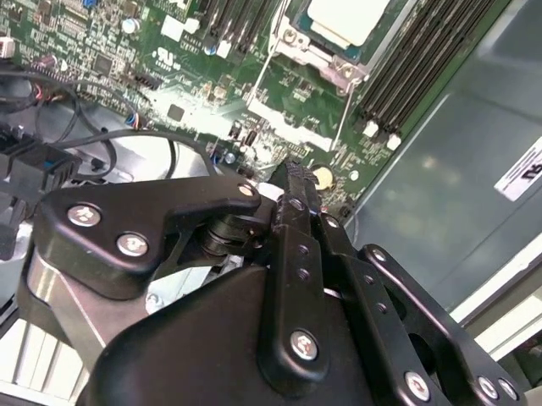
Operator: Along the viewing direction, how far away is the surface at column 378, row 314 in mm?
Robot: 81 mm
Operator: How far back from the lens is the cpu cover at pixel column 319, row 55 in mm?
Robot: 223 mm
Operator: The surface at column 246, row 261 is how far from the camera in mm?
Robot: 116 mm
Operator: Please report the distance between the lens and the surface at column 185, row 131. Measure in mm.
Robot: 258 mm
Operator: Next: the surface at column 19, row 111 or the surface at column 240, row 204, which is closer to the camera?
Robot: the surface at column 240, row 204
